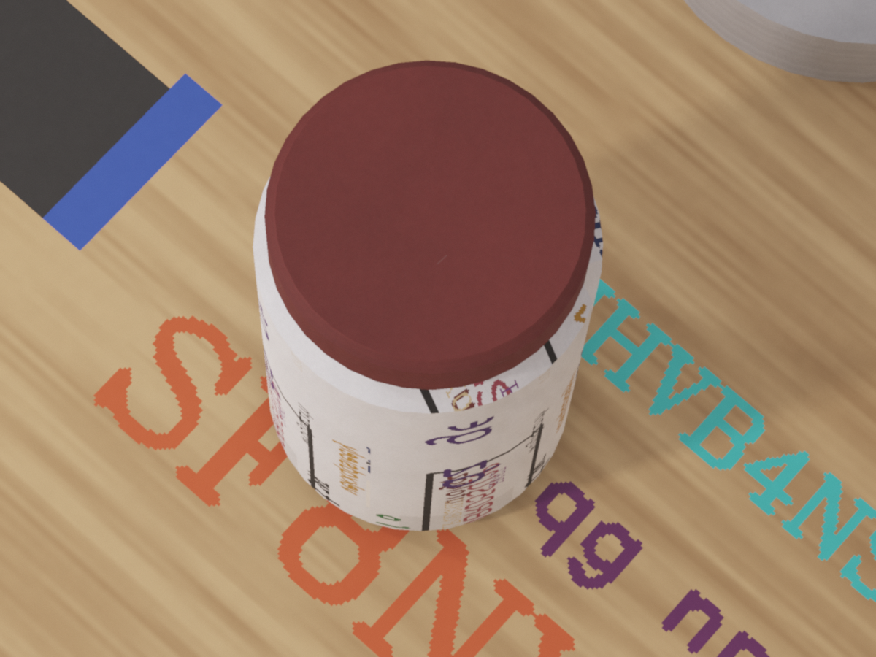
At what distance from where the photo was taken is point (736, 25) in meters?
0.72

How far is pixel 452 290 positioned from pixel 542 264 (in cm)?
1.8

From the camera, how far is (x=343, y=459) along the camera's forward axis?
645 mm

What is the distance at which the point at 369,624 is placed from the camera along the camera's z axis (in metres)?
0.69

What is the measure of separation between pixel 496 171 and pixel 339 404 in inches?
2.24

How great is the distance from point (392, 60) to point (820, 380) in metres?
0.12

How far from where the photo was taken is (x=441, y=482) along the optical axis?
0.65m

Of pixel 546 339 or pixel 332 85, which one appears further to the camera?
pixel 332 85

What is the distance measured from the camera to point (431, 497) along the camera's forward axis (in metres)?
0.66

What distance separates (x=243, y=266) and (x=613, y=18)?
106mm

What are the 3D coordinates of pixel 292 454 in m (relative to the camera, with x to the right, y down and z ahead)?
(-0.032, 0.028, 0.684)

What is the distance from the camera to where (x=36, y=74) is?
2.377 ft

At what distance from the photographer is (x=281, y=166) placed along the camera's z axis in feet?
1.93

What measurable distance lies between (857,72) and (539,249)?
166 millimetres

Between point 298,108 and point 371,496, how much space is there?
10.7cm

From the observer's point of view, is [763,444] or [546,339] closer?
[546,339]

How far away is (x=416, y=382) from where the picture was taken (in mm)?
585

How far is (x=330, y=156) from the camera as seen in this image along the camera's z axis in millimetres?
588

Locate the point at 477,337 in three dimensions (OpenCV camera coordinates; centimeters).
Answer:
(0.7, 0.2, 57.8)

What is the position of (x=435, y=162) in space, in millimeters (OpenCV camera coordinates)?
(0, -31, 588)
